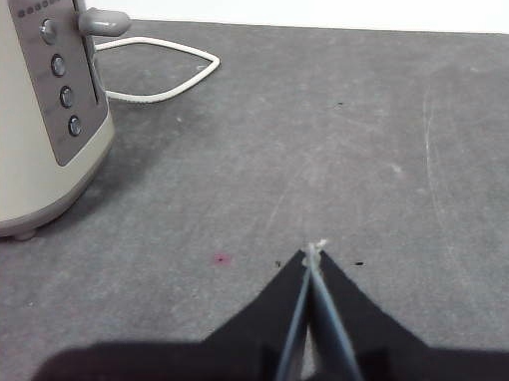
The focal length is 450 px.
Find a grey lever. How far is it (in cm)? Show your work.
Position in the image: (94, 21)
Edge pixels: (103, 35), (104, 10)
Size in pixels = sqrt((104 - 103)^2 + (35 - 10)^2) = 25 px
Physical size ≈ 1.7 cm
Depth = focal length * physical size / size in pixels = 450 * 1.7 / 25 = 30.6 cm
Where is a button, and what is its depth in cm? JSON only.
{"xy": [74, 123], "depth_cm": 29.6}
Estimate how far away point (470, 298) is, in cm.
27.3
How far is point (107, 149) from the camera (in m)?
0.35
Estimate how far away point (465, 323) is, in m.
0.26
